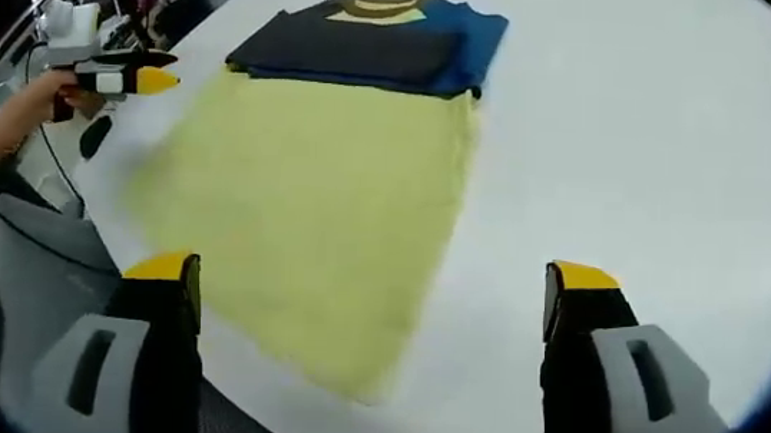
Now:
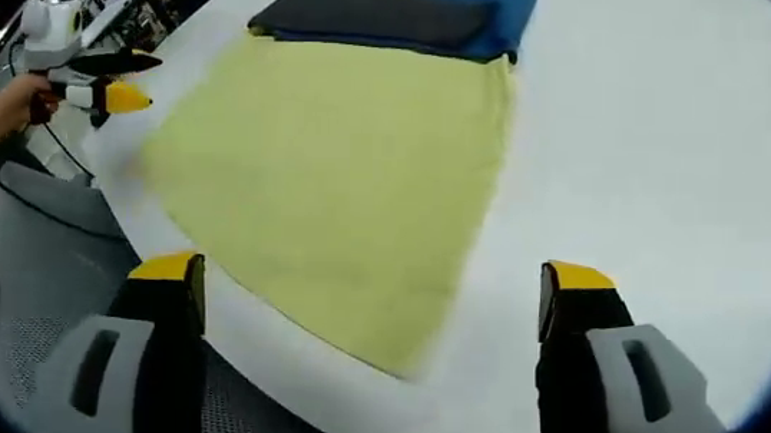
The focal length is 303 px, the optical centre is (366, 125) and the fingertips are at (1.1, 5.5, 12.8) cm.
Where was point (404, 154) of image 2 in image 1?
[367, 194]
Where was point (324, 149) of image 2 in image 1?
[294, 190]
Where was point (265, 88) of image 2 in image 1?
[241, 127]
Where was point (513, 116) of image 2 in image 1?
[474, 154]
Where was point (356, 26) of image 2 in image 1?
[326, 63]
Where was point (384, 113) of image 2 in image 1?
[350, 154]
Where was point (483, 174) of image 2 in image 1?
[443, 212]
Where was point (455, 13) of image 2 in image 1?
[422, 47]
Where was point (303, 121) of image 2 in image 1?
[274, 161]
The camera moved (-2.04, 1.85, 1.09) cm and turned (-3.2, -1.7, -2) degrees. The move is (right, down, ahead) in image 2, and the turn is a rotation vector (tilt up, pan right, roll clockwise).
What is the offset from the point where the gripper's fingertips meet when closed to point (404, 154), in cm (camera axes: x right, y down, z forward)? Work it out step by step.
Same point in image 1: (367, 194)
Lens distortion: small
Corrected for the turn = (367, 194) rotated by (3.2, 1.7, 2) degrees = (374, 177)
Shift in x = 374 − 404 = -30 px
Pixels from centre = 374 − 366 = 8 px
Depth = (focal length × move right − pixels from centre × move ahead) ÷ shift = (303 × (-2.04) − 8 × 1.09) ÷ (-30) = (-618.12 − 8.72) ÷ (-30) = -626.84 ÷ (-30) = 20.9 cm
Right of the camera = (x − centre x) × depth ÷ focal length = (404 − 366) × 20.9 ÷ 303 = 2.6 cm
Down from the camera = (y − centre y) × depth ÷ focal length = (154 − 125) × 20.9 ÷ 303 = 2.0 cm
Offset = (right, down, depth) − fingertips = (2.6, 2.0, 20.9) − (1.1, 5.5, 12.8) = (1.5, -3.5, 8.1) cm
Would the fingertips close on that exact spot? no
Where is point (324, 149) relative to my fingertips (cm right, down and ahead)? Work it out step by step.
Same point in image 1: (294, 190)
Lens distortion: too large to triangulate
Estimated depth ≈ 22.7 cm
Right of the camera = (x − centre x) × depth ÷ focal length = (324 − 366) × 22.7 ÷ 303 = -3.1 cm
Down from the camera = (y − centre y) × depth ÷ focal length = (149 − 125) × 22.7 ÷ 303 = 1.8 cm
Offset = (right, down, depth) − fingertips = (-3.1, 1.8, 22.7) − (1.1, 5.5, 12.8) = (-4.2, -3.7, 9.9) cm
Would the fingertips close on that exact spot? no
